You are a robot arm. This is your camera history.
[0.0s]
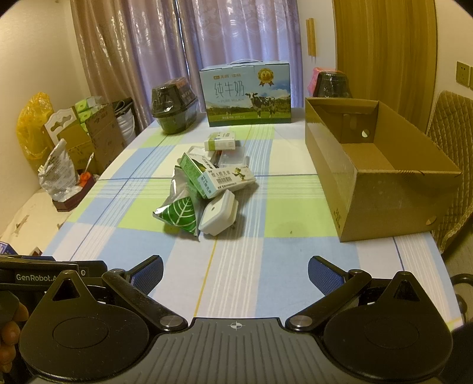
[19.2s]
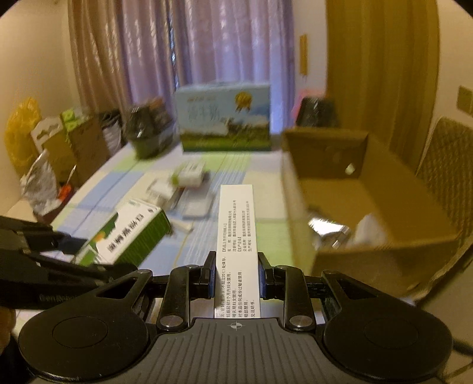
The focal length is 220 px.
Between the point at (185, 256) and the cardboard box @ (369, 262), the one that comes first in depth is the cardboard box @ (369, 262).
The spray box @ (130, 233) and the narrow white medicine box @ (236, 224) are 11.4 centimetres apart.
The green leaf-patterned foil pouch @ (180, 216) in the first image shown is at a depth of 35.9 centimetres.
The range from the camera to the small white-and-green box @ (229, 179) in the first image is 38.1 centimetres.
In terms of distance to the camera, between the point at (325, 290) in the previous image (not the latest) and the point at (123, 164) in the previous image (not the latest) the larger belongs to the point at (123, 164) in the previous image (not the latest).
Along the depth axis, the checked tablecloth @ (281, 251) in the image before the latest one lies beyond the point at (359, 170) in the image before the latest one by 8.9 centimetres.
